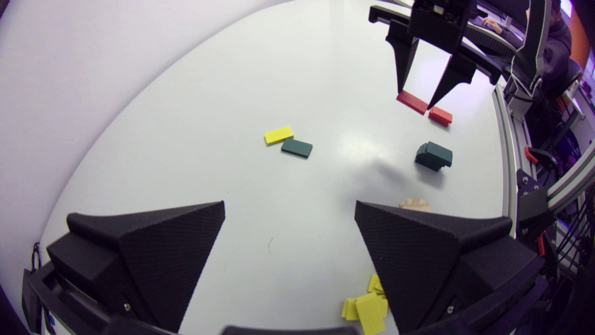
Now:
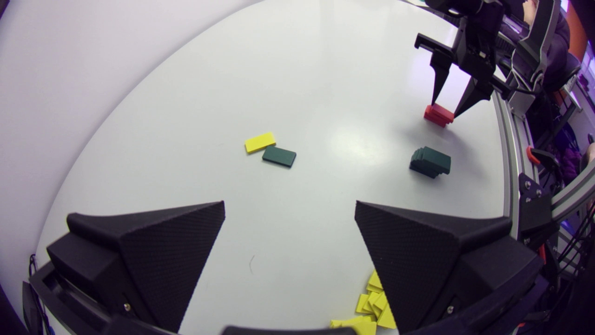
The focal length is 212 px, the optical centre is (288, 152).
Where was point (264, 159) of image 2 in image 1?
[282, 150]
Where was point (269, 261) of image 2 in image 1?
[288, 244]
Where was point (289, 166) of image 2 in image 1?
[306, 157]
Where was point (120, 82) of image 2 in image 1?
[134, 77]
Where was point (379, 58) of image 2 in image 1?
[386, 61]
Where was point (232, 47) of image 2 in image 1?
[246, 46]
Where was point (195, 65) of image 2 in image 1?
[210, 63]
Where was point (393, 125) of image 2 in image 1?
[400, 122]
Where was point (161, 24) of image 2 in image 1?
[175, 22]
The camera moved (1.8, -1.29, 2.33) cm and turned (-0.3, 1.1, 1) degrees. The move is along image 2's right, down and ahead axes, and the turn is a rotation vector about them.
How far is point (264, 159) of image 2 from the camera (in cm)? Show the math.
In image 1: (282, 150)
Lens distortion: small
Without the rotation = (282, 150) rotated by (0.3, -1.1, -1) degrees = (278, 149)
Disparity in x = 278 - 264 = 14 px
Pixels from centre = 278 - 288 = -10 px
Depth = (focal length × move right - pixels from centre × move ahead) / disparity = (212 × 1.8 - (-10) × 2.33) / 14 = (381.6 - (-23.3)) / 14 = 404.9 / 14 = 28.9 cm
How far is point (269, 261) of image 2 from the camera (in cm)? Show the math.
In image 1: (288, 244)
Lens distortion: too large to triangulate
Estimated depth ≈ 21.4 cm
